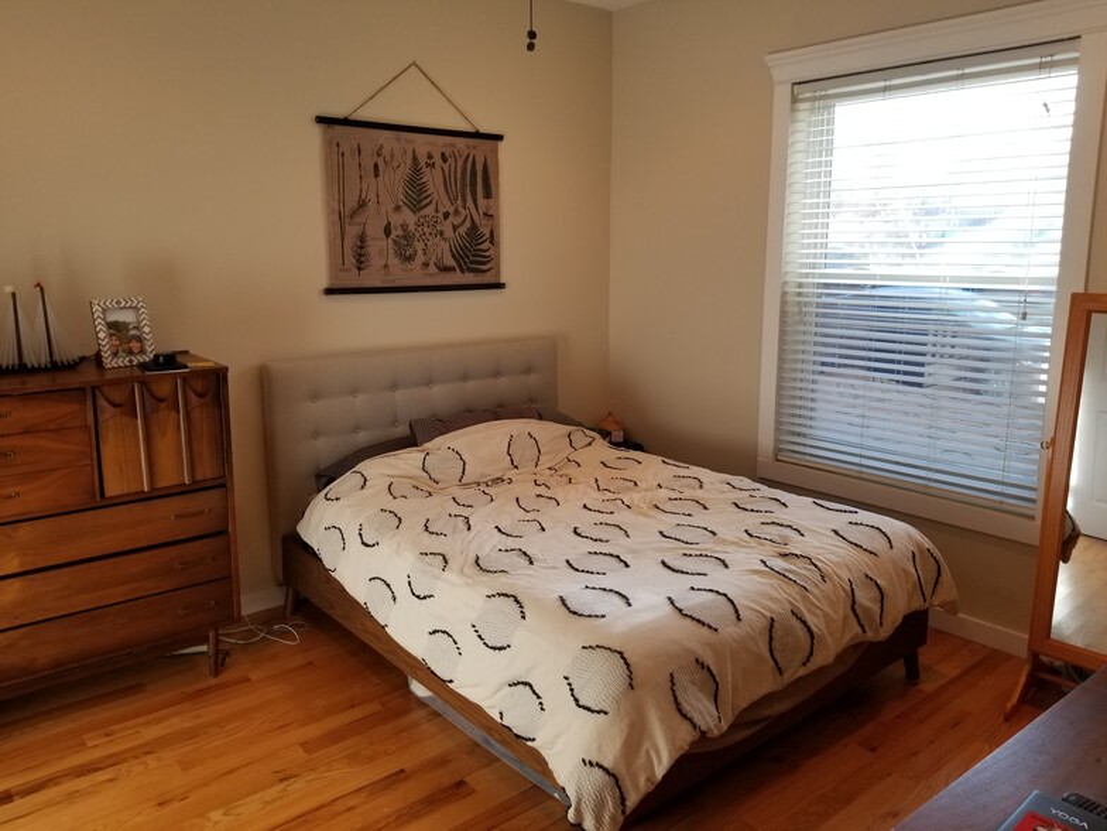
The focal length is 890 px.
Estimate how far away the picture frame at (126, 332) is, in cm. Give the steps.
Edge pixels: (117, 298), (128, 367)
Actual span: about 23.0 cm
Span in pixels = sqrt((128 - 117)^2 + (367 - 298)^2) = 70 px
Distance from the camera = focal length * actual span / span in pixels = 890 * 23.0 / 70 = 292.4 cm
